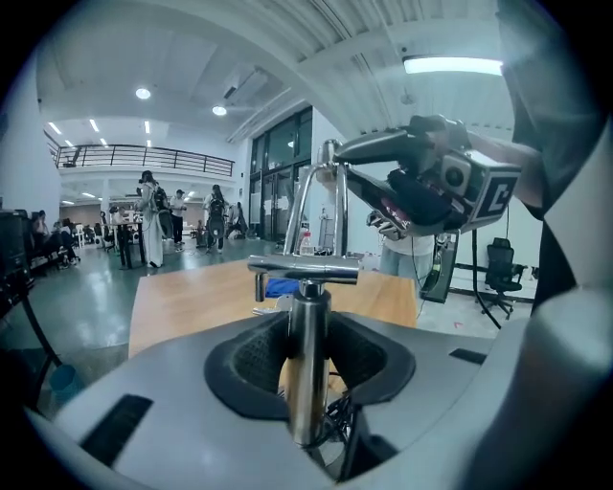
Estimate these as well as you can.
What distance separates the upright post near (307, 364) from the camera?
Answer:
about 0.08m
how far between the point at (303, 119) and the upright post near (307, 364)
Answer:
about 5.22m
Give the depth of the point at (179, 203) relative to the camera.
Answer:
about 3.51m
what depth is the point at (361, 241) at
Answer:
about 2.80m
